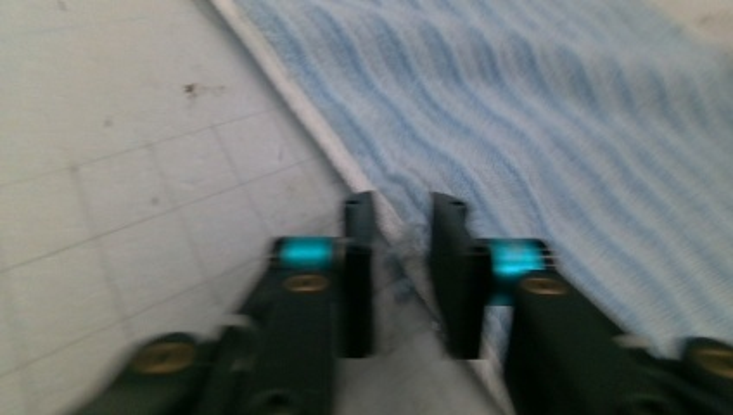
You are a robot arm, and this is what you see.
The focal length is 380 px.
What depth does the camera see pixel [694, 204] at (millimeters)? 156 mm
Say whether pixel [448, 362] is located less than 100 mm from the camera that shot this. yep
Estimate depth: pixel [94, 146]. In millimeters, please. 111 mm
